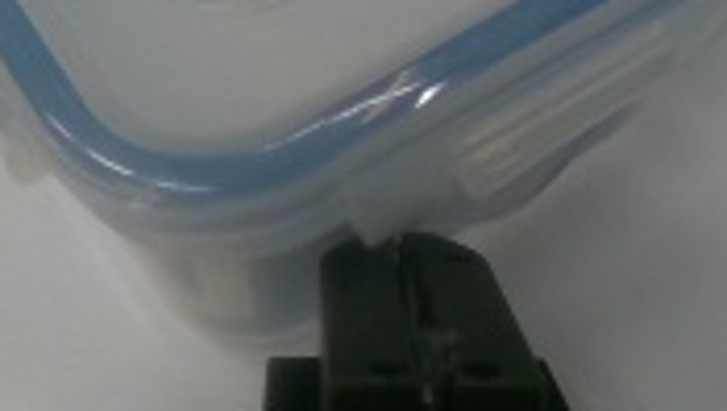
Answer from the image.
- Of the point at column 658, row 188 and the point at column 351, row 371, which sits deeper in the scene?
(A) the point at column 658, row 188
(B) the point at column 351, row 371
- A
- what's the real distance the point at column 51, row 392 to the point at column 351, row 371
(A) 5.9 centimeters
(B) 2.8 centimeters
- A
- Measure the straight-line distance from the point at column 629, row 400 to the point at column 2, row 222.
(A) 5.1 centimeters
(B) 9.2 centimeters
(C) 2.9 centimeters
(D) 16.5 centimeters
- B
- Find the depth of the point at column 604, row 309.
(A) 8.9 centimeters
(B) 12.7 centimeters
- B
- Depth to the point at column 724, row 209, please.
(A) 13.5 centimeters
(B) 7.7 centimeters
(C) 23.7 centimeters
(D) 4.4 centimeters
- A
- how far is the point at column 604, row 309 from the point at column 658, row 188 in real life
(A) 2.2 centimeters
(B) 3.3 centimeters
- A
